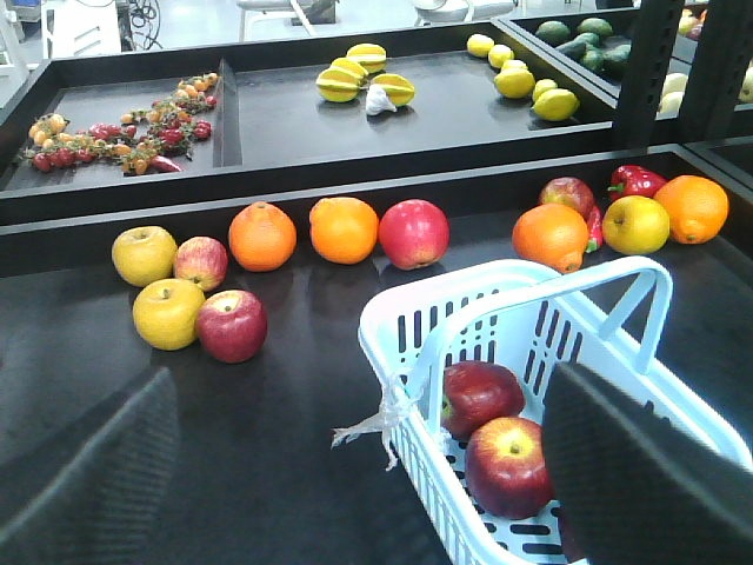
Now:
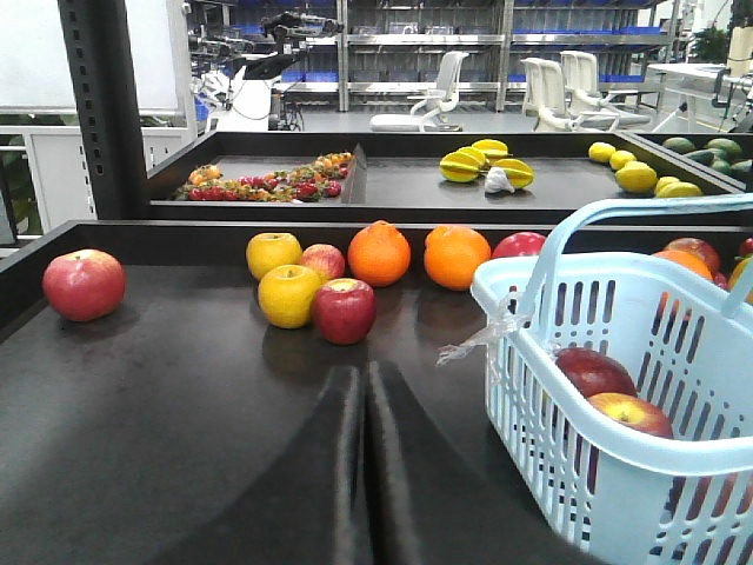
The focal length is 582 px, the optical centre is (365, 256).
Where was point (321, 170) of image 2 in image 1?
[185, 103]
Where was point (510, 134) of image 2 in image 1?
[386, 31]
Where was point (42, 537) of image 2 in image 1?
out of view
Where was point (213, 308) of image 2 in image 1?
[86, 333]
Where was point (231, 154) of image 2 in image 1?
[75, 86]
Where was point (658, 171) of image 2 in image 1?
[534, 72]
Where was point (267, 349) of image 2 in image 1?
hidden
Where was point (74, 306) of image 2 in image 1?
out of view
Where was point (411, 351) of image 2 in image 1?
[308, 357]
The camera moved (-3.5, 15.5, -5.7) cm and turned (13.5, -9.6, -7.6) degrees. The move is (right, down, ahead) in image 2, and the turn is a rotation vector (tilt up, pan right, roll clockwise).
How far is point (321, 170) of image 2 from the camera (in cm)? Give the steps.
Same point in image 1: (185, 103)
Lens distortion: small
Corrected for the turn = (185, 103) rotated by (-13.5, 9.6, 7.6) degrees = (303, 232)
Shift in y = 232 - 170 = 62 px
Pixels from centre = 232 - 256 = -24 px
Depth = (focal length * move down - pixels from centre * move ahead) / shift = (582 * 15.5 - (-24) * (-5.7)) / 62 = (9021 - 136.8) / 62 = 8884.2 / 62 = 143.3 cm
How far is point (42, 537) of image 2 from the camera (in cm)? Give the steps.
Same point in image 1: out of view, so can't triangulate
Estimated depth: about 42.2 cm
